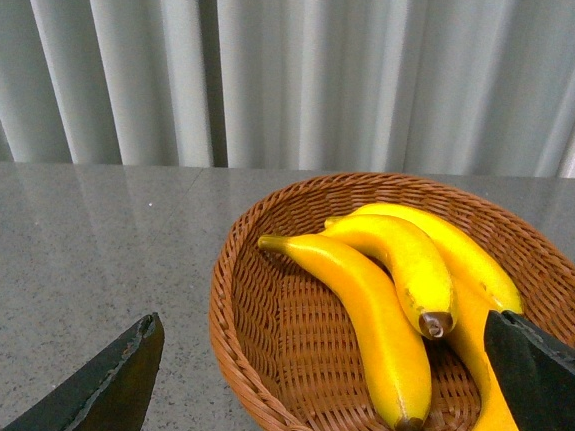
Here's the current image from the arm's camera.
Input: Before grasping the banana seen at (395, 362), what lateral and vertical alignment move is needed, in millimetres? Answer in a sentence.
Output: Depth aside, aligning with the banana seen at (395, 362) needs a move of 61 millimeters to the right and 115 millimeters down.
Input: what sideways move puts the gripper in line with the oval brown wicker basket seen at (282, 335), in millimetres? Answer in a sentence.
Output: The horizontal offset in the image from the tool tip to the oval brown wicker basket seen at (282, 335) is 6 millimeters to the left.
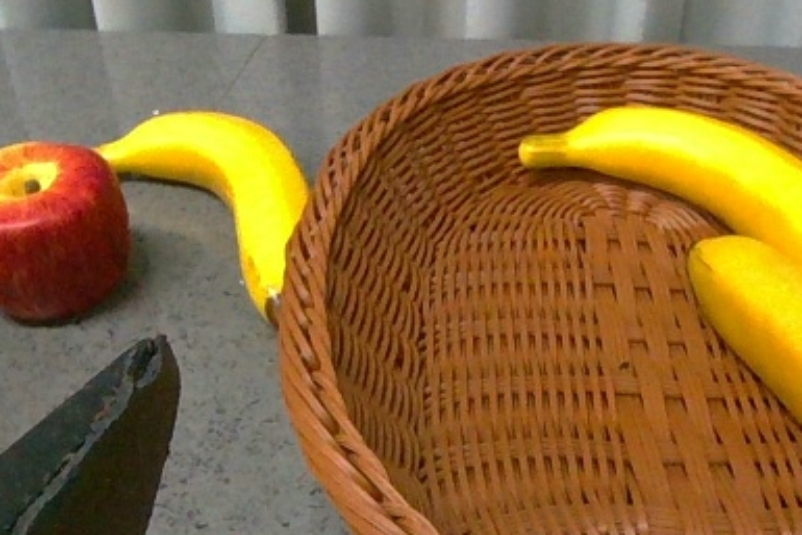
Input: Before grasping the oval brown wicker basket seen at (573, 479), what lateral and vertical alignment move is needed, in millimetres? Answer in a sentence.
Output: Depth aside, aligning with the oval brown wicker basket seen at (573, 479) needs a move of 41 millimeters to the right and 148 millimeters down.
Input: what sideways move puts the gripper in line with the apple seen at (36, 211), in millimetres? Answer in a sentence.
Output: The horizontal offset in the image from the tool tip to the apple seen at (36, 211) is 160 millimeters to the left.
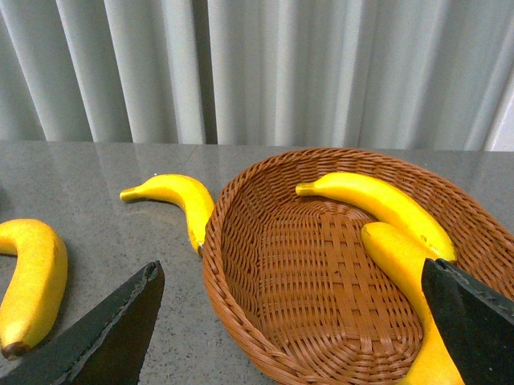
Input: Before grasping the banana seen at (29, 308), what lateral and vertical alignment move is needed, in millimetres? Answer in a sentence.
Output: Depth aside, aligning with the banana seen at (29, 308) needs a move of 186 millimeters to the left and 129 millimeters down.
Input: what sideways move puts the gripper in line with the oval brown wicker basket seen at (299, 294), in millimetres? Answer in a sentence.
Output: The horizontal offset in the image from the tool tip to the oval brown wicker basket seen at (299, 294) is 28 millimeters to the right.
